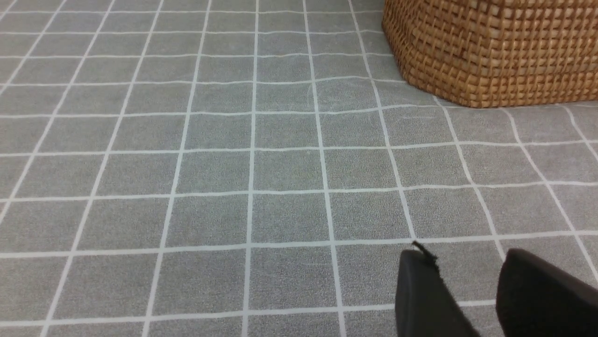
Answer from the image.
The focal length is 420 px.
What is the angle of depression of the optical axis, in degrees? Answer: 47 degrees
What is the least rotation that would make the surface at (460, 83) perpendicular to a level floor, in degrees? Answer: 5 degrees
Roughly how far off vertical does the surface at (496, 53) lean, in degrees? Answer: 5 degrees
